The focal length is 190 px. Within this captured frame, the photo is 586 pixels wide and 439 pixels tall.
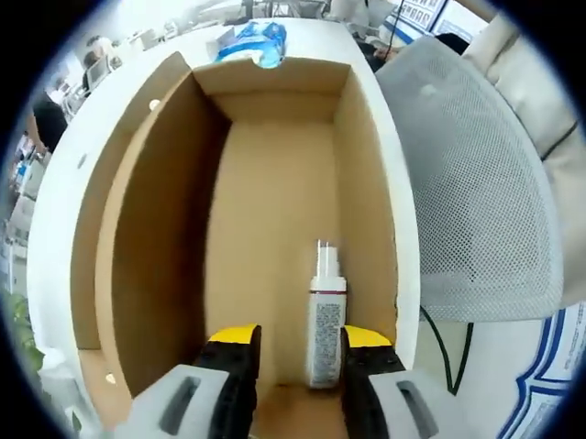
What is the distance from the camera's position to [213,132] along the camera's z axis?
0.641 ft

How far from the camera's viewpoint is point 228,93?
161 millimetres

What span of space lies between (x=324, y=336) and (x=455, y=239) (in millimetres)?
167

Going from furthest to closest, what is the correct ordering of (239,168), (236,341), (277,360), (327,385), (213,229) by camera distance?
(239,168) > (213,229) > (277,360) > (327,385) > (236,341)

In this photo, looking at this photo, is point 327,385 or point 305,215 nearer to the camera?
point 327,385

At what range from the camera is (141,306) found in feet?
0.294

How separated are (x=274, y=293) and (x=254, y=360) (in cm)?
8.2

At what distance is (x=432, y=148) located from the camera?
0.202 m

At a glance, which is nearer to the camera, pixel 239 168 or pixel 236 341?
pixel 236 341

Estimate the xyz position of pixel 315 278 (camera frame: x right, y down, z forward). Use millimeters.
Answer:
(17, 43, 136)

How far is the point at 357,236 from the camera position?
0.435ft

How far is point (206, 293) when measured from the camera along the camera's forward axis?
15.2 cm

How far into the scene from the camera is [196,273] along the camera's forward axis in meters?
0.156

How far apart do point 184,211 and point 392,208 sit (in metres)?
0.163

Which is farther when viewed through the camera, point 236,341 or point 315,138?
point 315,138

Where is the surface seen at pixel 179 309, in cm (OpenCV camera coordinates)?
(-9.9, 7.4, 13.1)

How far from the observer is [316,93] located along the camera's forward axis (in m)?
0.171

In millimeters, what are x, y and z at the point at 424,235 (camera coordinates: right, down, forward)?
(155, 15, 190)

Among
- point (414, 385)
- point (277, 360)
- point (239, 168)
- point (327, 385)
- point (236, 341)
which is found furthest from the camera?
point (239, 168)

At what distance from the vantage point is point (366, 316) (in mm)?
103

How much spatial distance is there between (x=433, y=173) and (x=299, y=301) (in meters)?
0.224

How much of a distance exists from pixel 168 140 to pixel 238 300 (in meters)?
0.148

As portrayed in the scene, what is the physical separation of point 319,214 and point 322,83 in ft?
0.438
